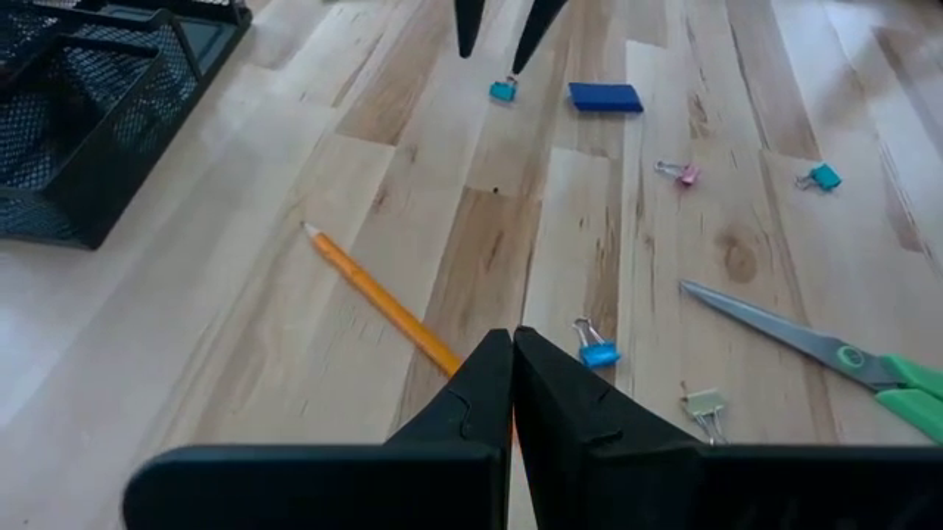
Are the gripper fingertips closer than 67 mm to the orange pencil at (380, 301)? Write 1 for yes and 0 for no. 0
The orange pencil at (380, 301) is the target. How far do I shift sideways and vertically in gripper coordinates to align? left: 52 mm / down: 29 mm
